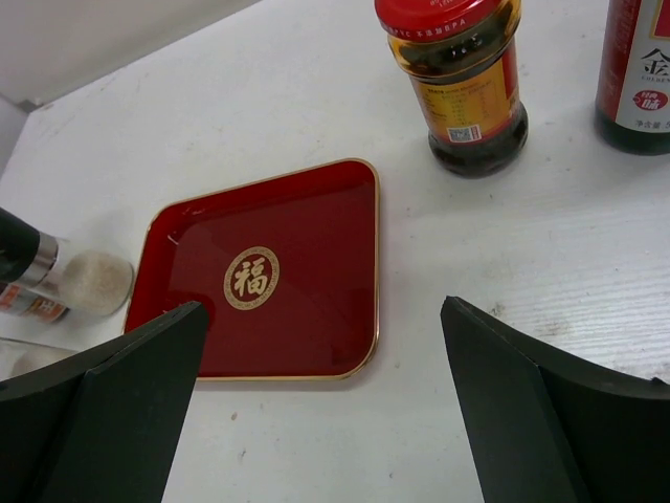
**Question:** Tell me the distance from the camera to the spot at pixel (183,485). Use inches.
**Answer:** 12 inches

**Question:** How much distance separates the camera from the spot at pixel (378,214)? Use inches.
**Answer:** 12 inches

**Question:** Pick the nearer of the spot at pixel (96,362) and the spot at pixel (488,78).
**Answer:** the spot at pixel (96,362)

**Question:** From where the camera stands, is the spot at pixel (37,335) or the spot at pixel (224,411) closer?
**Answer:** the spot at pixel (224,411)

